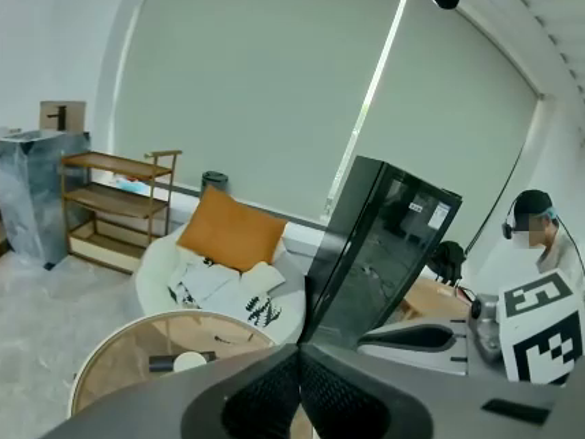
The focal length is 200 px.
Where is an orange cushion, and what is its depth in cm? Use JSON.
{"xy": [226, 230], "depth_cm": 110.3}
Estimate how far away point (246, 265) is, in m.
1.108
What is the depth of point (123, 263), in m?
1.038
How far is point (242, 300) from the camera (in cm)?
102.4
